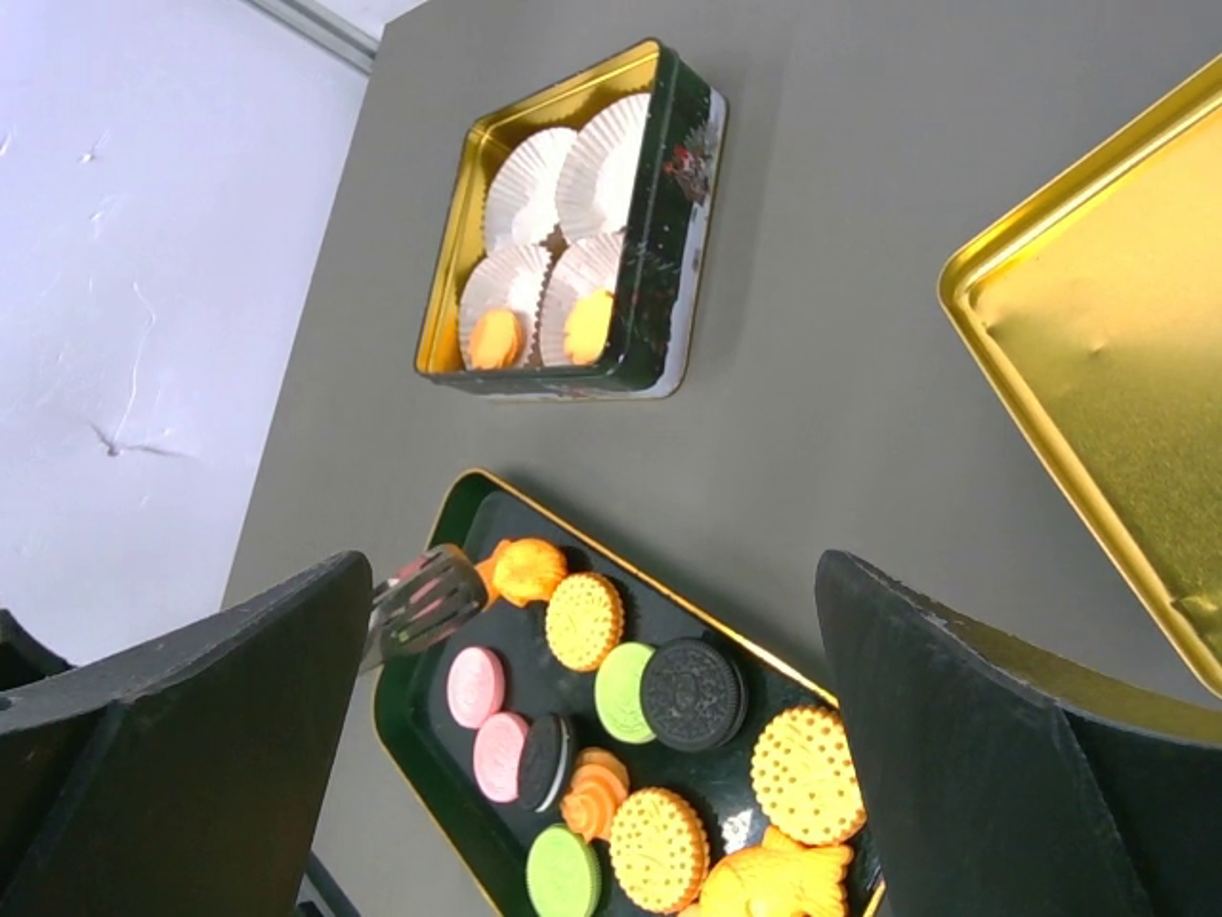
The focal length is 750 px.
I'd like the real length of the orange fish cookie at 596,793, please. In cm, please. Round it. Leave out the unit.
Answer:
4
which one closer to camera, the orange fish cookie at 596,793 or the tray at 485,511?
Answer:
orange fish cookie
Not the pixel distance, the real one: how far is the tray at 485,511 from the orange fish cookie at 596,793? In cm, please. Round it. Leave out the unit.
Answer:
19
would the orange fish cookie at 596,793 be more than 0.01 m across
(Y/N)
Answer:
Y.
